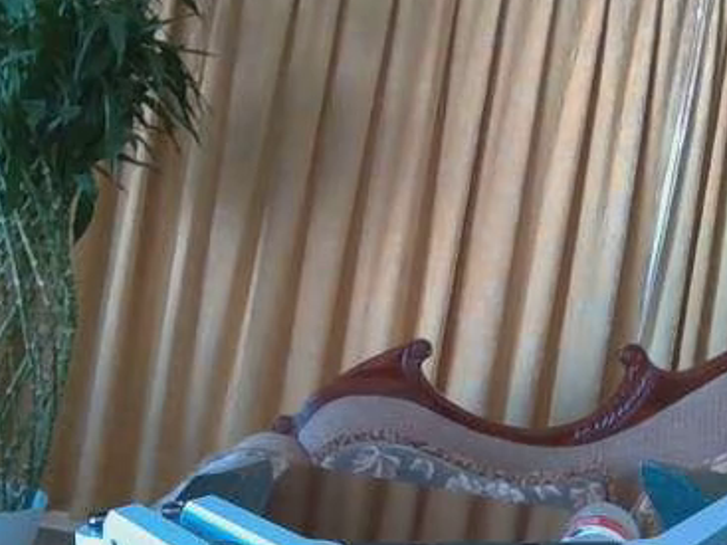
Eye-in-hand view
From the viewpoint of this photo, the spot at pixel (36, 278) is one hundred ninety-seven centimetres away.
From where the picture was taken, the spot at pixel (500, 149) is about two hundred fifty-eight centimetres away.
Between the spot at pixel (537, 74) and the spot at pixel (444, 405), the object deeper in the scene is the spot at pixel (537, 74).
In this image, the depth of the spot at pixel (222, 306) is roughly two hundred sixty-seven centimetres.
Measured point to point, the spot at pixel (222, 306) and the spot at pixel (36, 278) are seventy-eight centimetres apart.
